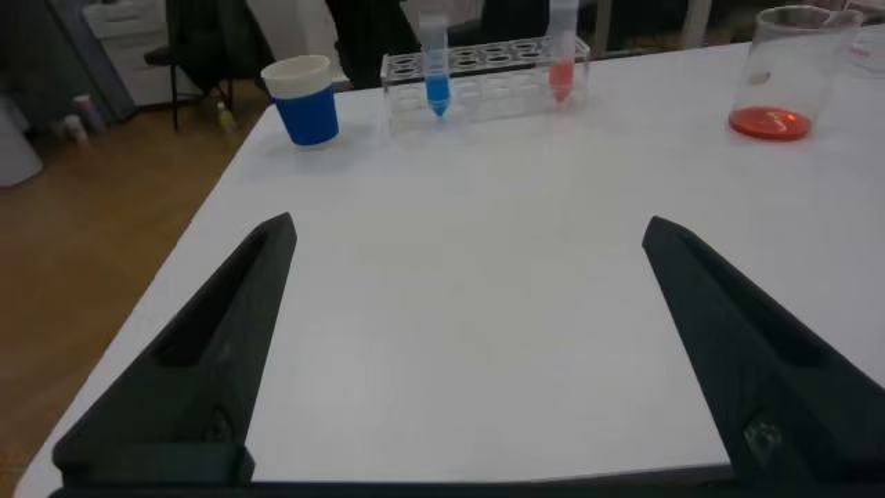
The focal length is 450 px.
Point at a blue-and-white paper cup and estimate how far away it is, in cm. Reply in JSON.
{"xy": [296, 76], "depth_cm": 47.7}
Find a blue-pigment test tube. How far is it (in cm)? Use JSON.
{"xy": [434, 22], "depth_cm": 48.3}
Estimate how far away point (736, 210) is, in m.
0.366
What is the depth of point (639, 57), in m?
0.648
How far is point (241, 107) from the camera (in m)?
2.751
